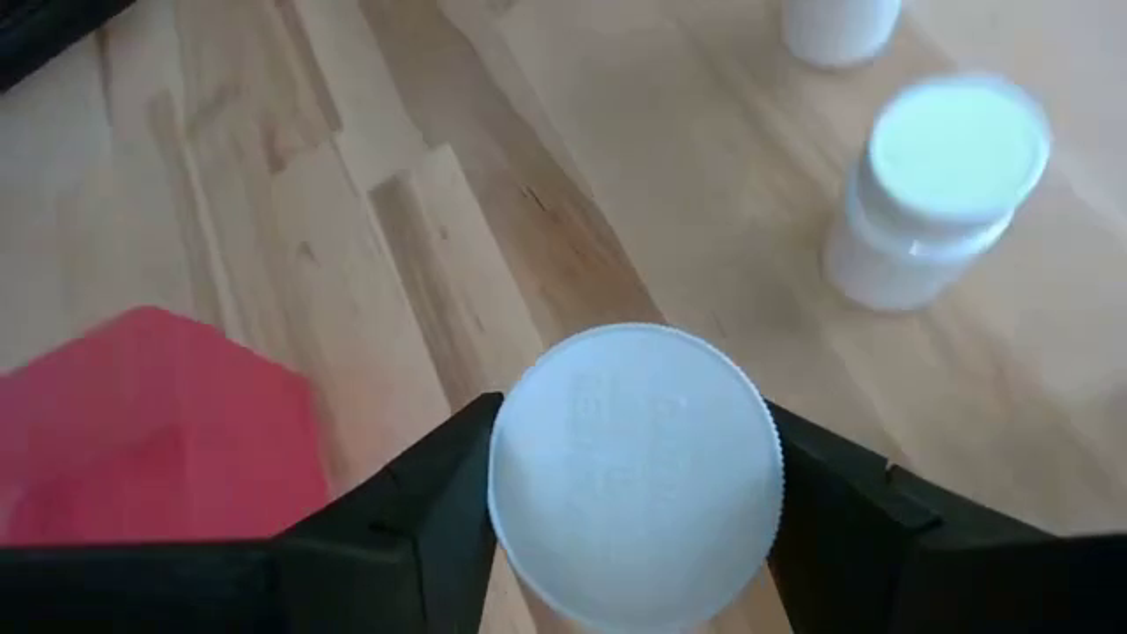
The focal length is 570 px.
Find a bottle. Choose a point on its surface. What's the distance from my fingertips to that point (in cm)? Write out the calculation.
Where the fingertips would meet: pixel (628, 415), depth ≈ 10.9 cm
Bottle: pixel (835, 29), depth ≈ 19.9 cm
Forward = object depth - fingertip depth = 19.9 - 10.9 = 9.0 cm
Right of the fingertips ≈ 8.1 cm
Down from the fingertips ≈ -12.0 cm
Total distance = √(forward² + right² + down²) = √(9.0² + 8.1² + (-12.0)²) = 17.0 cm
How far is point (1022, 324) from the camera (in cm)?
17.6
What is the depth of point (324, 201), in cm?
26.6
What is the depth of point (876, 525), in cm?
6.4
